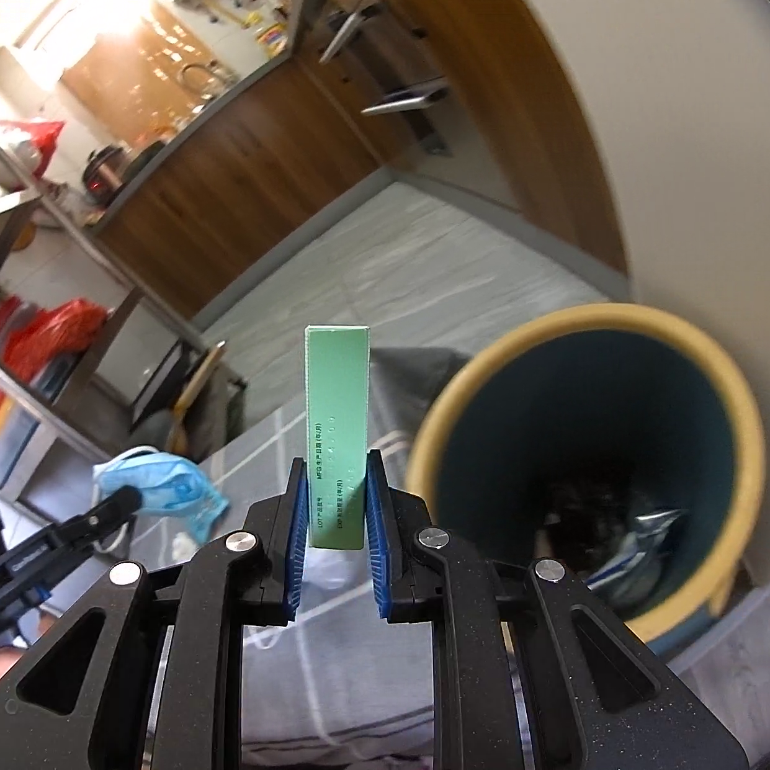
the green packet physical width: 17 millimeters
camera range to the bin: 274 millimeters
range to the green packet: 104 millimeters
